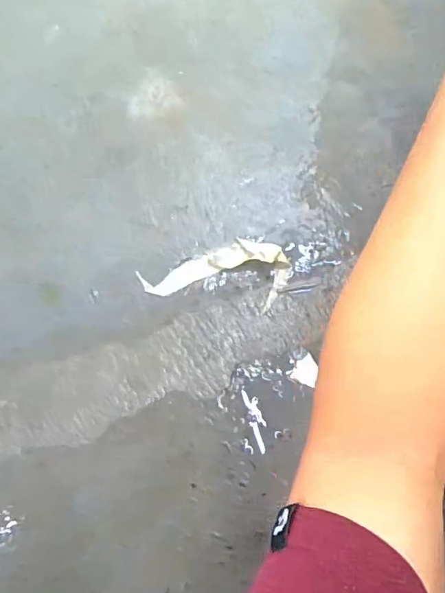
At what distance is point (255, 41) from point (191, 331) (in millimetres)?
668

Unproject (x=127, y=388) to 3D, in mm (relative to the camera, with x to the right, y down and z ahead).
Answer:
(-148, 143, 719)

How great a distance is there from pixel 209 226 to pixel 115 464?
42.7 centimetres

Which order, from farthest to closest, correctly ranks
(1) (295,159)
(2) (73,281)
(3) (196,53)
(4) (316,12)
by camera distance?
1. (4) (316,12)
2. (3) (196,53)
3. (1) (295,159)
4. (2) (73,281)

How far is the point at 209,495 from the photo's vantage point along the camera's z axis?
664mm

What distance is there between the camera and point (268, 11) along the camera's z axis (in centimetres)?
103.4

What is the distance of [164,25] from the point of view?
3.235 ft

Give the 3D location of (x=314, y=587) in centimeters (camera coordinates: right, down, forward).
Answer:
(3.9, 12.3, 19.4)

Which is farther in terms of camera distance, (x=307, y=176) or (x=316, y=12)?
(x=316, y=12)

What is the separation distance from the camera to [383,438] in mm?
219

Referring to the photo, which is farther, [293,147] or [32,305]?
[293,147]

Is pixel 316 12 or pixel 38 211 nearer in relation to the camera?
pixel 38 211

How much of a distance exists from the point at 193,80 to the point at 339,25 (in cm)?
41.2

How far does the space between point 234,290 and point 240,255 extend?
2.55 inches

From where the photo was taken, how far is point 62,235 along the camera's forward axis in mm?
846

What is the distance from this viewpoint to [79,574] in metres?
0.644

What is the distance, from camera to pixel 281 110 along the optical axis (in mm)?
931

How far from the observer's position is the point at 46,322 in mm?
783

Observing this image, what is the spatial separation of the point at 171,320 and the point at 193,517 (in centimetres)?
29.4

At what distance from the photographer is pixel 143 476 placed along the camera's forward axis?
69.3 cm

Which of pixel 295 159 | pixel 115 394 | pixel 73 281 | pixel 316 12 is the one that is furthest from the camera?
pixel 316 12

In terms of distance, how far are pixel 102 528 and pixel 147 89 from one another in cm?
81.3

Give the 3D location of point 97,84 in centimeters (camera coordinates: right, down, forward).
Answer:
(-25.6, -43.2, 94.1)
